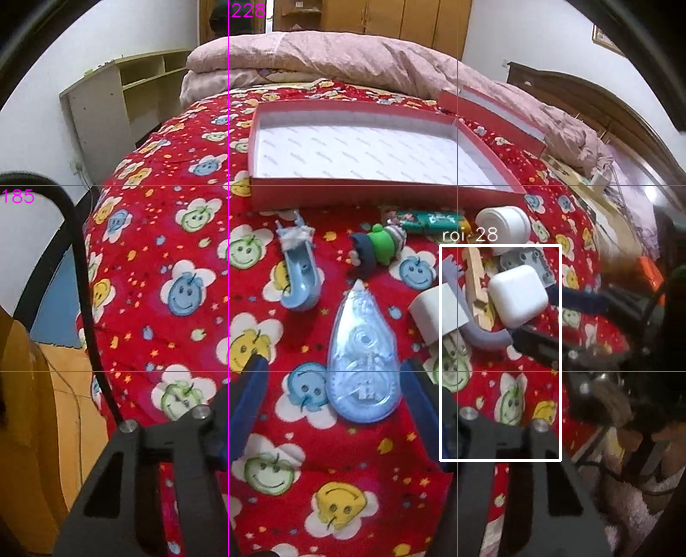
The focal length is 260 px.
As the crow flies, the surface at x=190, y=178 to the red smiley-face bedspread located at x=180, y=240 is eight centimetres.
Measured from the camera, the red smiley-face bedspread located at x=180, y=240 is seventeen centimetres away.
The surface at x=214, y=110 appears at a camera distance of thirty-five centimetres.
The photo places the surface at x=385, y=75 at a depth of sixty-one centimetres.
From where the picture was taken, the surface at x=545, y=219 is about twenty-four centimetres away.
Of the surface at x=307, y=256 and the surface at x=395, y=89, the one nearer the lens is the surface at x=307, y=256.
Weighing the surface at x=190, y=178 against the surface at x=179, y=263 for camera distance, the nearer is the surface at x=179, y=263.
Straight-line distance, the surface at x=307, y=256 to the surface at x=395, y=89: eighty-four centimetres.
